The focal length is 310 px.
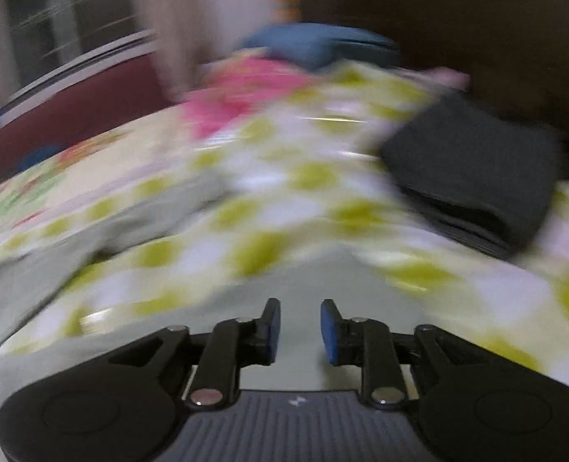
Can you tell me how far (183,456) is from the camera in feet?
0.127

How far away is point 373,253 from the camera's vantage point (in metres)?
0.272

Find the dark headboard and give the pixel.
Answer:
[488,17]

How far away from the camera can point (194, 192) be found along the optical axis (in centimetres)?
46.1

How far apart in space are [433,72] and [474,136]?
0.352m

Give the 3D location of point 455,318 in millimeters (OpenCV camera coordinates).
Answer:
(124, 64, 192)

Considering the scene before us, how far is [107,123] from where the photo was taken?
1.764 metres

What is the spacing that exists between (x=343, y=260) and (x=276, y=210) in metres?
0.117

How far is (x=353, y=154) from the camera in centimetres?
41.2

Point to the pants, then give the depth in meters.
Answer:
(318, 286), 0.246 meters

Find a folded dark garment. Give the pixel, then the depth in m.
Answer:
(479, 179), 0.276 m

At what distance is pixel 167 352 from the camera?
7.3cm

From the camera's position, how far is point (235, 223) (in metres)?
0.358

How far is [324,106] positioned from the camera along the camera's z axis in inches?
20.16

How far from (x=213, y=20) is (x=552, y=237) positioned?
2.345 meters

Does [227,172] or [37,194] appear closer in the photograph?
[227,172]

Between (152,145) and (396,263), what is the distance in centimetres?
64.2

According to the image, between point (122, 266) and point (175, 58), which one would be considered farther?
point (175, 58)

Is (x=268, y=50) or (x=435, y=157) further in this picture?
(x=268, y=50)

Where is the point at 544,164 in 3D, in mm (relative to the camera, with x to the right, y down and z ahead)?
(299, -79, 254)
